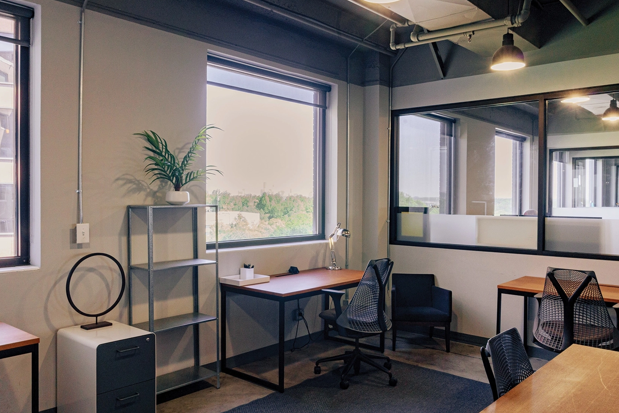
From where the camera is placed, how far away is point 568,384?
1.94 meters

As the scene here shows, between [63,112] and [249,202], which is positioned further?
[249,202]

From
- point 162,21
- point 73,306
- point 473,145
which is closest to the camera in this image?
point 73,306

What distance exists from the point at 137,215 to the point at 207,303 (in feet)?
3.15

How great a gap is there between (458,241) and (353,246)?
1.10 meters

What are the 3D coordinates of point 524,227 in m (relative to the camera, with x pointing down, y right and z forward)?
(0.20, 2.04, 4.75)

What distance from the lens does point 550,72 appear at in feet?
15.0

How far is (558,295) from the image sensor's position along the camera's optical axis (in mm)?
3458

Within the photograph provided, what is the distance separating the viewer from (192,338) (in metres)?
3.87

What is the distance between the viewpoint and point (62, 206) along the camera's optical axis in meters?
3.11

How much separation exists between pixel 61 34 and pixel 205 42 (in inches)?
45.0

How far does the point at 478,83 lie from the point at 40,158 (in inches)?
158

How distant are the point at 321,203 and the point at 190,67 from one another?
2098mm

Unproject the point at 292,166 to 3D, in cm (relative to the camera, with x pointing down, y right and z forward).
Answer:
(-41, -18, 500)

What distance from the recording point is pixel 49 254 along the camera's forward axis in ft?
10.0

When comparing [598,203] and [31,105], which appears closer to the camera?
[31,105]

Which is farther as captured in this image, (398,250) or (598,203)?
(398,250)

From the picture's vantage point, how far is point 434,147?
545 centimetres

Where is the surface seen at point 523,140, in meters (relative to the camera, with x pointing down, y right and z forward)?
(-0.63, 2.04, 4.79)

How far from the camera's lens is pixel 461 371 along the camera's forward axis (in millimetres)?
4197

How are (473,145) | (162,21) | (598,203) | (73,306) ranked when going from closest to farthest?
1. (73,306)
2. (162,21)
3. (598,203)
4. (473,145)

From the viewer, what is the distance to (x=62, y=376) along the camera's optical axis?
3039 millimetres

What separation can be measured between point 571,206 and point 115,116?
3.89 metres
